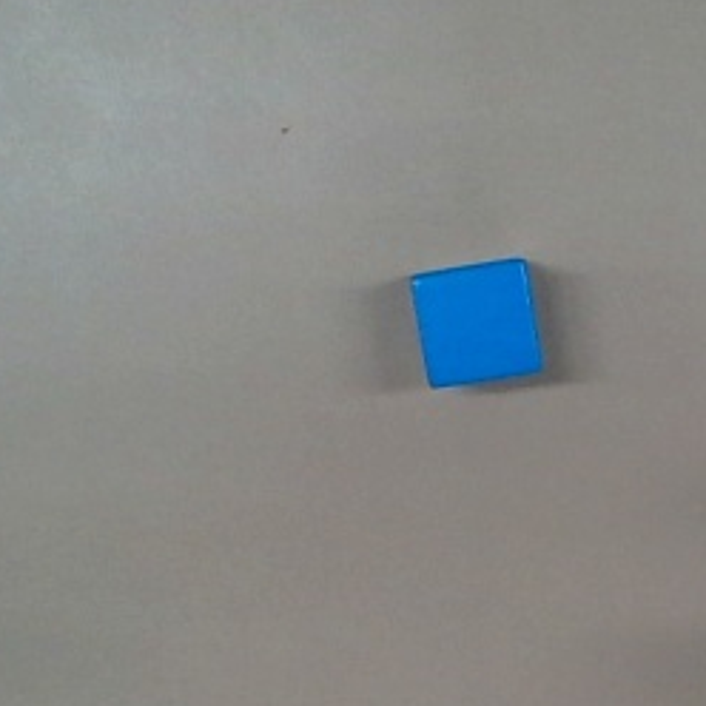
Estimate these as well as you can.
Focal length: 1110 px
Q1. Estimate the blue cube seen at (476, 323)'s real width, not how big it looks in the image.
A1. About 5.5 cm

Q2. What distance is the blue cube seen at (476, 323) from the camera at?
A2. About 47.3 cm

